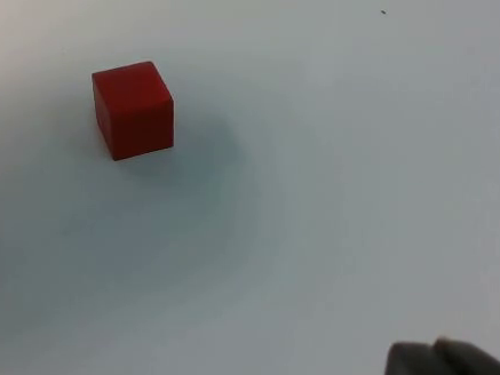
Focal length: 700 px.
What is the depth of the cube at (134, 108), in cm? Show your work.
Physical size ≈ 6.7 cm
Edges: (124, 67), (145, 152)
Apparent size = sqrt((145 - 124)^2 + (152 - 67)^2) = 88 px
Depth = focal length * physical size / apparent size = 700 * 6.7 / 88 = 53.3 cm
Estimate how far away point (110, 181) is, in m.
0.522
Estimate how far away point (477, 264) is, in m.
0.468
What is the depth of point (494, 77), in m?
0.600
